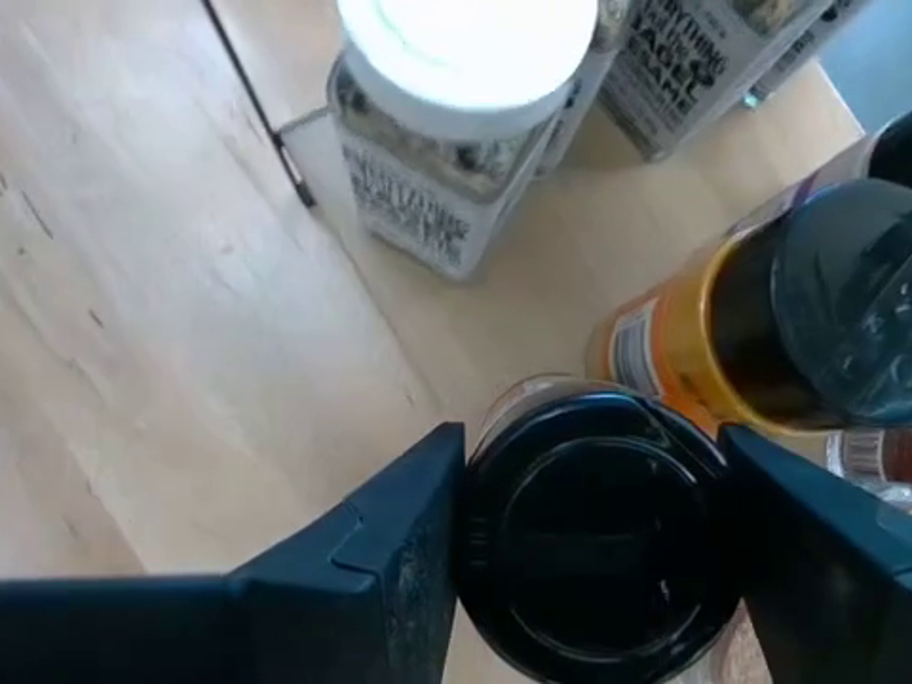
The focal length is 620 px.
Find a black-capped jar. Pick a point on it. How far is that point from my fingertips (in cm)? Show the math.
Where the fingertips would meet: pixel (595, 448), depth ≈ 10.9 cm
Black-capped jar: pixel (580, 551), depth ≈ 8.5 cm
Forward = object depth − fingertip depth = 8.5 − 10.9 = -2.4 cm
Right of the fingertips ≈ -0.4 cm
Down from the fingertips ≈ 1.0 cm
Distance = √(forward² + right² + down²) = √((-2.4)² + (-0.4)² + 1.0²) = 2.6 cm
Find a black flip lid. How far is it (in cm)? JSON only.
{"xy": [829, 312], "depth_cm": 10.3}
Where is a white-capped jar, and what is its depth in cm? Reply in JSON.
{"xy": [458, 114], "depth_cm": 10.2}
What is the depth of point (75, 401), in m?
0.218
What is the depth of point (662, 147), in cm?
20.9
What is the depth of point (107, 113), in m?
0.234
